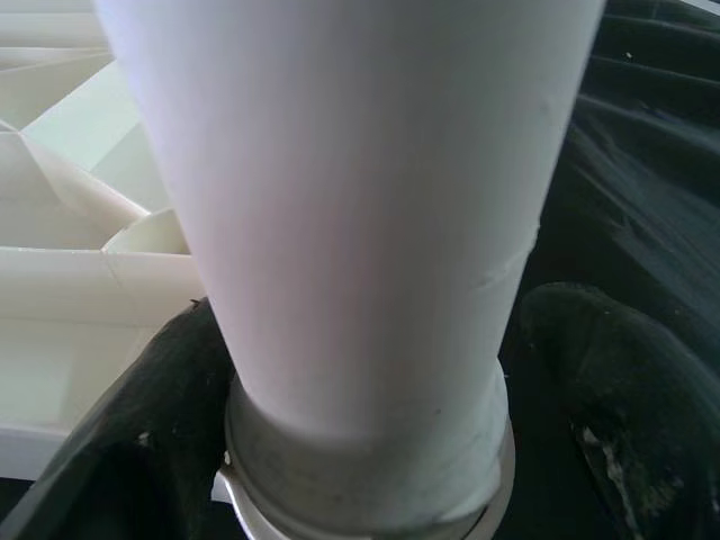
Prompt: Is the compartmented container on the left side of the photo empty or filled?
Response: It appears empty.

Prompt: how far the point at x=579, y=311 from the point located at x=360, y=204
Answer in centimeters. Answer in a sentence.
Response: The actual distance between the point at x=579, y=311 and the point located at x=360, y=204 is close to 5 cm.

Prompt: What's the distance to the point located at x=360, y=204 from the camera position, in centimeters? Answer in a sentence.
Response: The point located at x=360, y=204 has a depth from the camera of 5 cm.

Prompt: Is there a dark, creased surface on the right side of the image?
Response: Yes, a dark, creased surface is visible on the right side.

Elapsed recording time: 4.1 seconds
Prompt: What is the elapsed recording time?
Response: 4.1 seconds

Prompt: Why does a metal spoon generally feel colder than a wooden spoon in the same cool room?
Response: Metal conducts heat away from the hand more quickly than wood does.

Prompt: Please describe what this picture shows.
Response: A white, cylindrical object is seen up close between two dark gripper fingers, with a pale divided container on the left and a dark, creased surface on the right.

